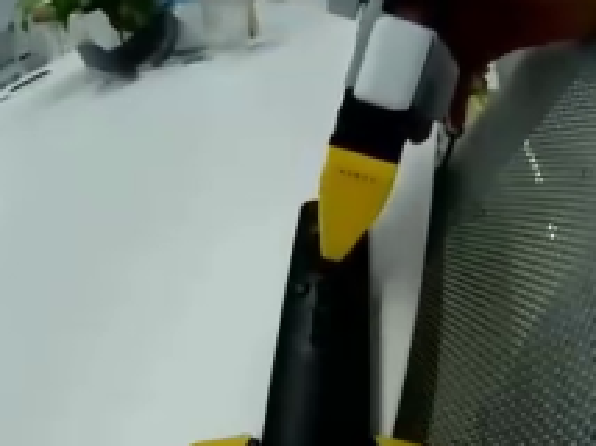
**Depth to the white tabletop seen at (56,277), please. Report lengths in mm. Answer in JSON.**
{"estimate_mm": 194}

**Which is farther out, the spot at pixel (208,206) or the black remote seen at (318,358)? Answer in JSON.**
{"estimate": "spot at pixel (208,206)"}

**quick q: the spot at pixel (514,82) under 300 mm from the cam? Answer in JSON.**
{"estimate": true}

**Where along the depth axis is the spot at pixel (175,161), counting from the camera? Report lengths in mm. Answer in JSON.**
{"estimate_mm": 288}

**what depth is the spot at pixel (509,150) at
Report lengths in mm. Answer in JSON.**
{"estimate_mm": 176}

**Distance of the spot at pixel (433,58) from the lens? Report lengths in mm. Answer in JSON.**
{"estimate_mm": 114}

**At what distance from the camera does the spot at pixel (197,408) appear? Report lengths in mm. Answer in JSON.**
{"estimate_mm": 134}

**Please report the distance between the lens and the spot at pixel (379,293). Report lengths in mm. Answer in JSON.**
{"estimate_mm": 175}

